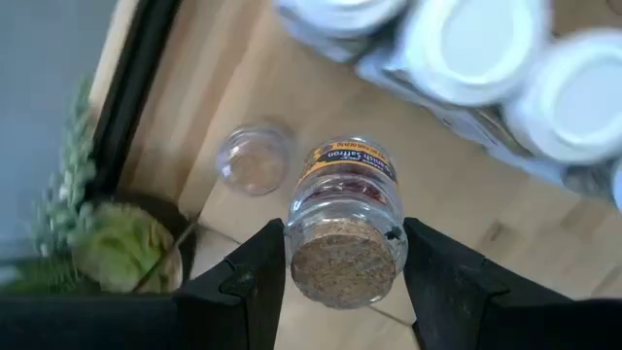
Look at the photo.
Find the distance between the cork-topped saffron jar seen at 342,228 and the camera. Approx. 8.3 centimeters
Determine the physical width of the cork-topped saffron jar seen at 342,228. Approx. 3.4 centimeters
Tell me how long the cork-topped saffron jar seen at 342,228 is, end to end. Approx. 5.7 centimeters
